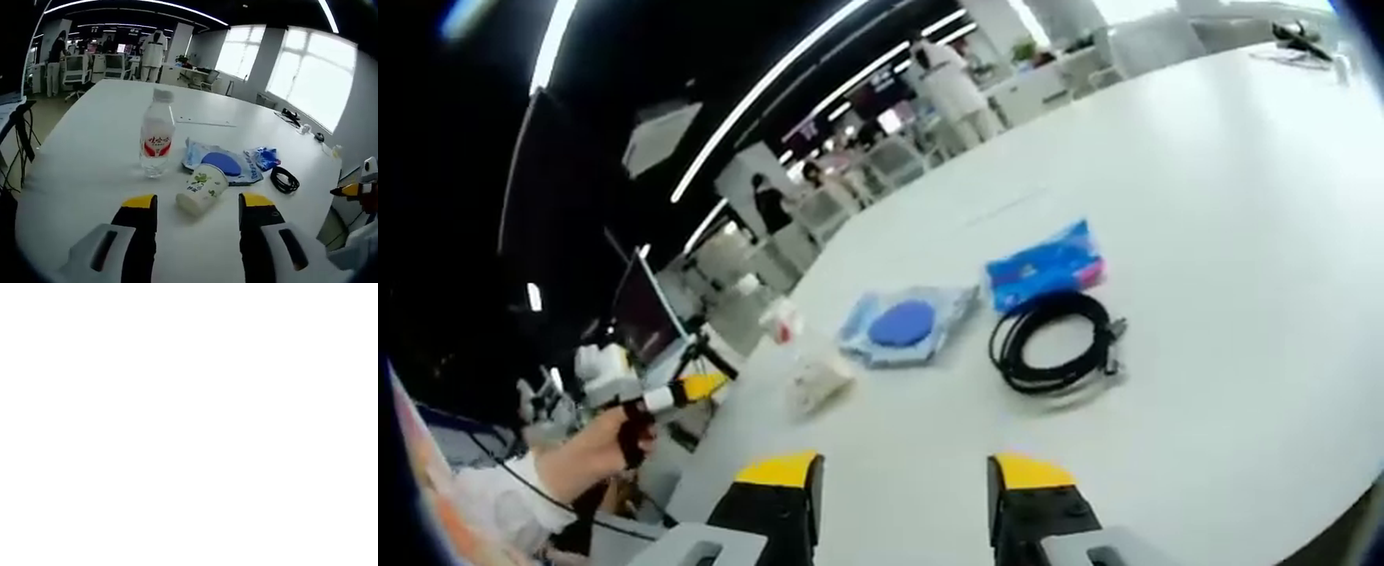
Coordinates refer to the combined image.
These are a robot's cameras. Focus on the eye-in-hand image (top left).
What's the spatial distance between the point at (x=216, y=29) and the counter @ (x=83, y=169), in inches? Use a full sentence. The real-world distance between the point at (x=216, y=29) and the counter @ (x=83, y=169) is approximately 244.1 in.
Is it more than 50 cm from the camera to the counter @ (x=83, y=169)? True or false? False.
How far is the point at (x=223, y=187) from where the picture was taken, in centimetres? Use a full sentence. Seen from the camera, the point at (x=223, y=187) lies at a depth of 23.5 cm.
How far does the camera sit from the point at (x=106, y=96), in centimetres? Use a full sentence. From the lens, the point at (x=106, y=96) is about 55.1 cm away.
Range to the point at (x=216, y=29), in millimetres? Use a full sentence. From the lens, the point at (x=216, y=29) is about 4137 mm away.
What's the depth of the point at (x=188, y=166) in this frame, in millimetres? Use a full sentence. Relative to the camera, the point at (x=188, y=166) sits at a depth of 306 mm.
